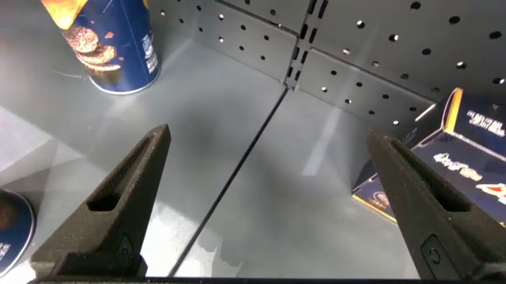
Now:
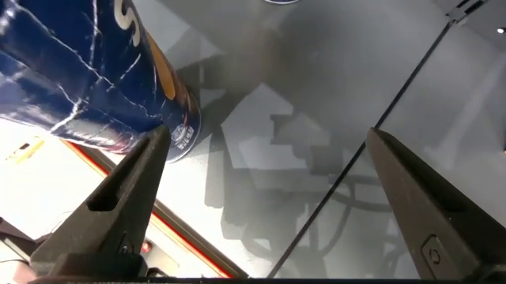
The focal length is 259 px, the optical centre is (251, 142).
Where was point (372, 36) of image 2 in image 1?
[217, 109]
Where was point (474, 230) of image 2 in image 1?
on the gripper
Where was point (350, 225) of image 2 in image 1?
out of view
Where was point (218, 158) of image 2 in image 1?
hidden
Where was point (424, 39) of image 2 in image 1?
[264, 106]
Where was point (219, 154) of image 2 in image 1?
hidden
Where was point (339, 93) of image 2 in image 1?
[186, 164]
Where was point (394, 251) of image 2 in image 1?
out of view
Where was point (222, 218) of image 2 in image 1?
out of view
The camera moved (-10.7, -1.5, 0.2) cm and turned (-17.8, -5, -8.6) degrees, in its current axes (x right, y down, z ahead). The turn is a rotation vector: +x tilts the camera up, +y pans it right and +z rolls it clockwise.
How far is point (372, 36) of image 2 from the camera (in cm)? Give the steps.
In image 1: (217, 109)
Lens distortion: small
With the camera's turn undone = (217, 109) rotated by (17.8, 5, 8.6) degrees = (250, 18)
Shift in x = 250 - 372 = -122 px
Pixels from centre = 250 - 251 = -1 px
Depth = (focal length * move right - pixels from centre * move ahead) / shift = (259 * (-10.7) - (-1) * 0.2) / (-122) = (-2771.3 - (-0.2)) / (-122) = -2771.1 / (-122) = 22.7 cm
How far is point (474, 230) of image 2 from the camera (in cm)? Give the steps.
In image 1: it moves with the camera, so can't triangulate
Depth ~ 6.9 cm
